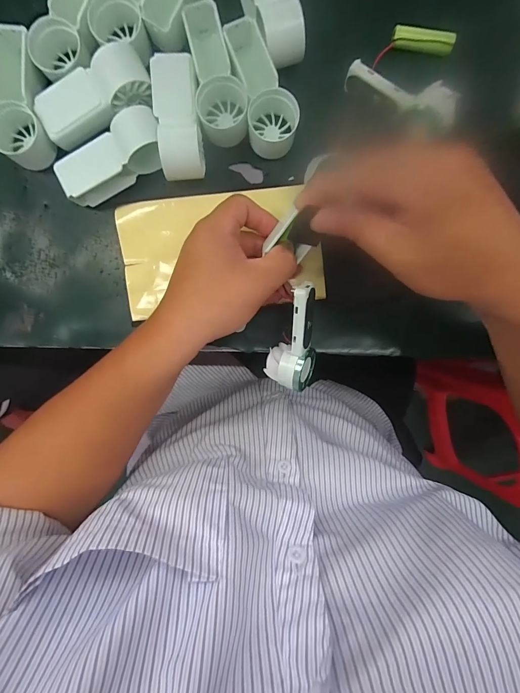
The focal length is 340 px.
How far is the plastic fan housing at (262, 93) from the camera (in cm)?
27.2
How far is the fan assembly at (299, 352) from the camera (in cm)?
27.2
